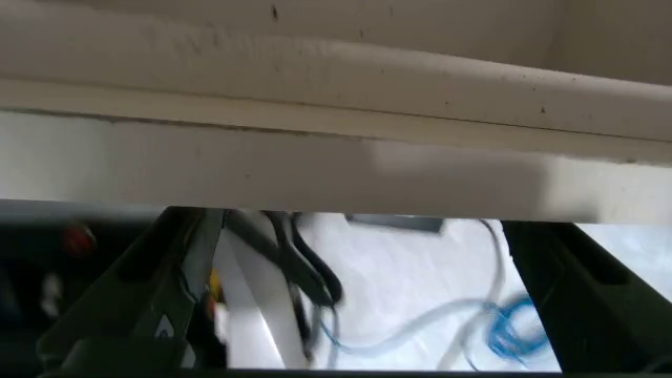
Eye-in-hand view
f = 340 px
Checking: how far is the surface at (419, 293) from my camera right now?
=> 44.7 cm
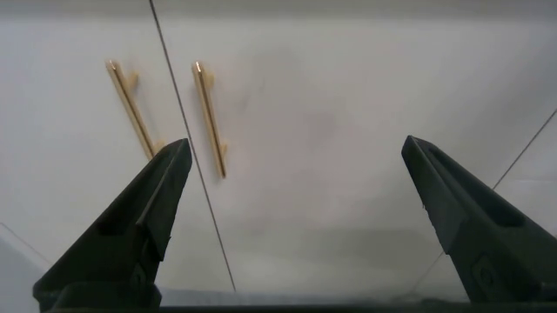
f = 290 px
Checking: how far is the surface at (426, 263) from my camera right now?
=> 49.7 cm
